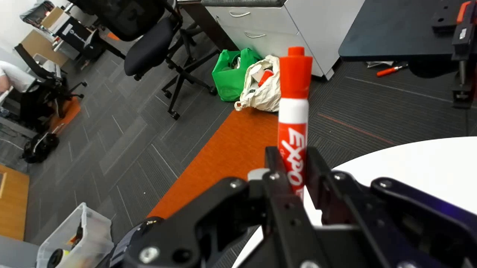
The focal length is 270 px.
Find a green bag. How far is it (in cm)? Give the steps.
Location: (229, 77)
Endpoints: (219, 94), (245, 48)
Size in the image = √((245 − 219)² + (94 − 48)²) = 53 px
Actual size ≈ 33.7 cm
Depth = focal length × actual size ÷ size in the image = 270 × 33.7 ÷ 53 = 171.7 cm
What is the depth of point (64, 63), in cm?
477.8
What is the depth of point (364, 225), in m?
0.09
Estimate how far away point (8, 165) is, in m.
3.66
